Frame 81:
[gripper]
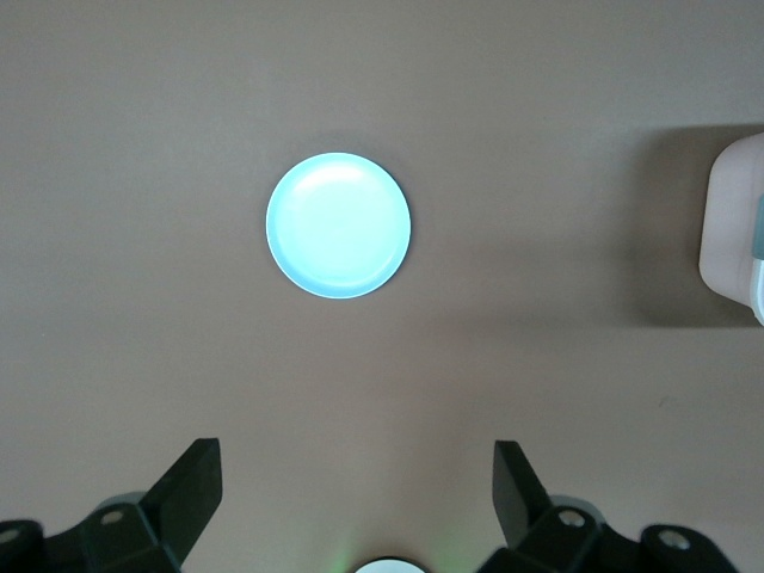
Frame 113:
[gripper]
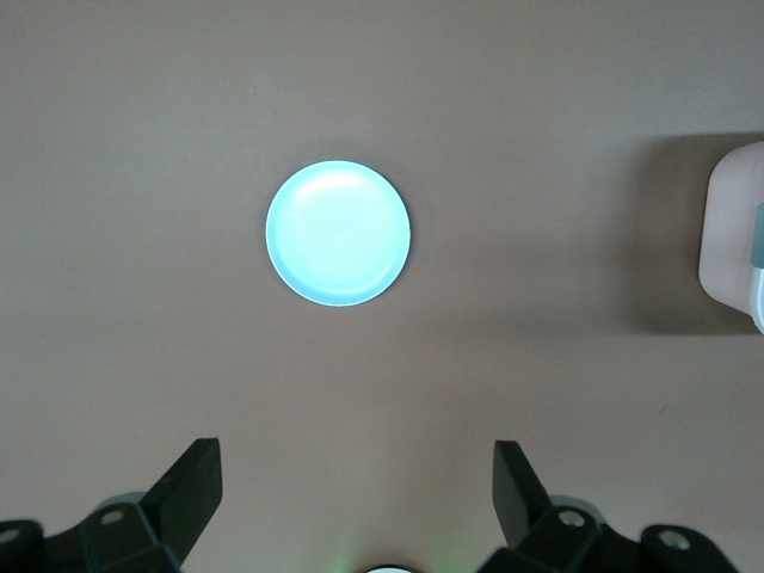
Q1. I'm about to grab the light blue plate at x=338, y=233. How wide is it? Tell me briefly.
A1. About 186 millimeters across.

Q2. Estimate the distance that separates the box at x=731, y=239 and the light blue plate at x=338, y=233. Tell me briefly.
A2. It's about 457 millimeters.

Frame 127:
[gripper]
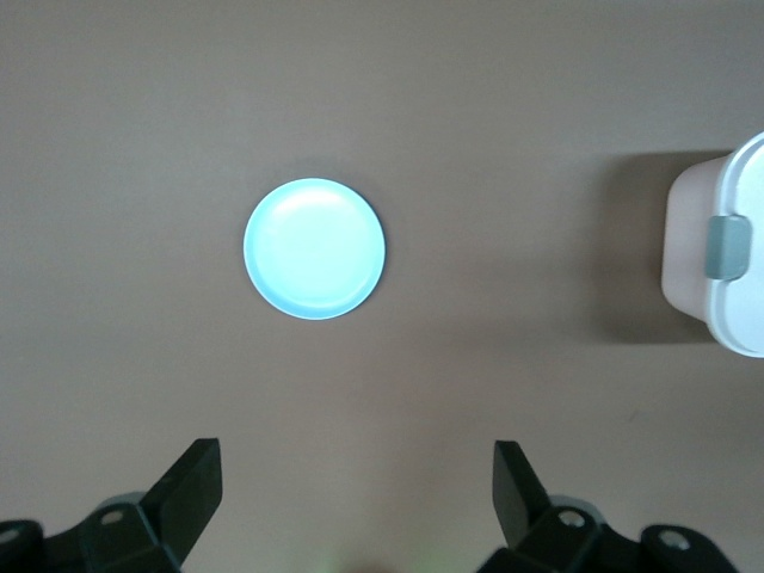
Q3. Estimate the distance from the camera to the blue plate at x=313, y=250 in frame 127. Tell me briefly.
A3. 619 millimeters.

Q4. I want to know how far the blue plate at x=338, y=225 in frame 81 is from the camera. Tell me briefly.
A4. 601 millimeters or so.

